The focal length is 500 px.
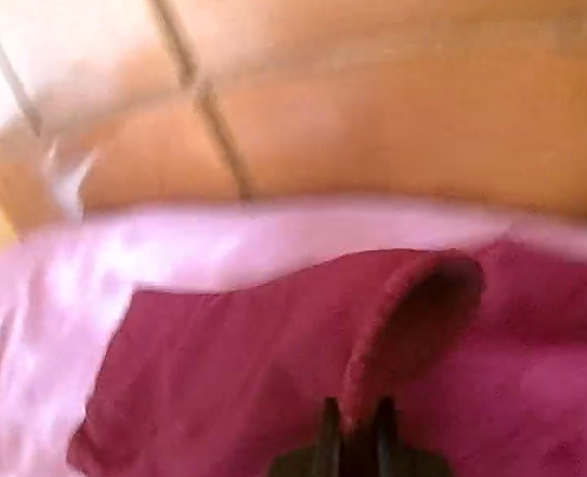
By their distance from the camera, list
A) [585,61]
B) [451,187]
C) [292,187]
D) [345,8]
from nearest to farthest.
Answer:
[585,61], [345,8], [451,187], [292,187]

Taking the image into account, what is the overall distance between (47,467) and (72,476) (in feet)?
0.109

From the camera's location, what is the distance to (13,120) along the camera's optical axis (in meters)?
0.694

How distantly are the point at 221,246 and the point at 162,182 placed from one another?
0.240 m

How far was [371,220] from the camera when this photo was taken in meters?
0.370

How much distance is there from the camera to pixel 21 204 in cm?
88.5

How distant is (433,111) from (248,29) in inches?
6.93

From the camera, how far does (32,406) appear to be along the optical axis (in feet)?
1.203

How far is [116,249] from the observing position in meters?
0.507

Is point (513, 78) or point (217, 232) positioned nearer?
point (513, 78)

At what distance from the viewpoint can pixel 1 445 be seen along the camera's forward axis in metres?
0.345

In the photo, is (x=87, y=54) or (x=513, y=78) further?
(x=87, y=54)

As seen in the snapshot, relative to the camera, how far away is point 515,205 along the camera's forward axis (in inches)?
15.67

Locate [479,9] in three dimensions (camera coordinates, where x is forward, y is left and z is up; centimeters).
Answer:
(30.4, -12.4, 16.3)

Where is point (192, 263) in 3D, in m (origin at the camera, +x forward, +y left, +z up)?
(0.425, 0.087, -0.020)

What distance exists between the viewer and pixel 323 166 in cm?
48.1

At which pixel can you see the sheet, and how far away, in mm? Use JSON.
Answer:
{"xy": [13, 365], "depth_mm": 431}

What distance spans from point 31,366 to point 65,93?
362 mm
